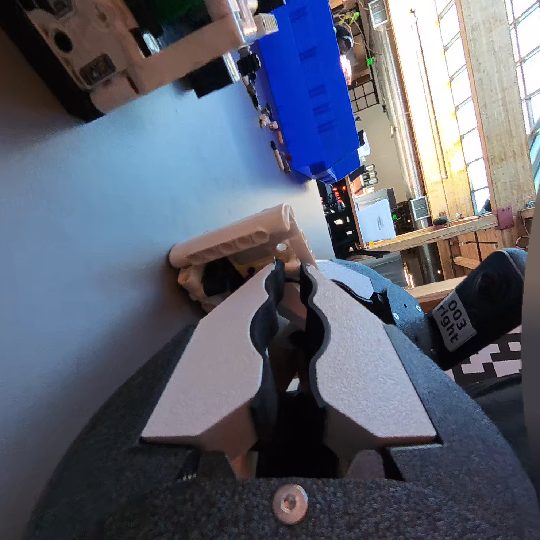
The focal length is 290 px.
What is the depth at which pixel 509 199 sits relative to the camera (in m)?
4.520

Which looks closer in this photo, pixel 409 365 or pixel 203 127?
pixel 409 365

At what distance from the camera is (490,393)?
0.302m

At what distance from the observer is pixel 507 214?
453.8 centimetres

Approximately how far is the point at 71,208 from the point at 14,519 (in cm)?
8.4

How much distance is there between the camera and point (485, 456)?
0.053 m

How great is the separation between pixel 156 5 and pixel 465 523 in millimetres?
158

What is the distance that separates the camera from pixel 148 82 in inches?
4.26

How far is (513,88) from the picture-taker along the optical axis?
4310 millimetres

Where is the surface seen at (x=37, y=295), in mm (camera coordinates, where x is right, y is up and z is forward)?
(-63, -8, 85)

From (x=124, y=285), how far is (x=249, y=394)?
68 millimetres

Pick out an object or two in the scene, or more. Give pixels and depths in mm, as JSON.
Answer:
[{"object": "blue bin", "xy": [308, 82], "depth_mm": 435}]

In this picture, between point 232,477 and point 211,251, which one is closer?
point 232,477

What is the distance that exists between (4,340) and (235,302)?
6.1 centimetres

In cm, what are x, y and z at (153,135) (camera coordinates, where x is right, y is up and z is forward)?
(-5.6, 6.4, 15.7)

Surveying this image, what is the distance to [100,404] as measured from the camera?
9.1 centimetres

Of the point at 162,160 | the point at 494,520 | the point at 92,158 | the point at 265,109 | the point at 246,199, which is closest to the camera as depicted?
the point at 494,520

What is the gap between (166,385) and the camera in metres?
0.075
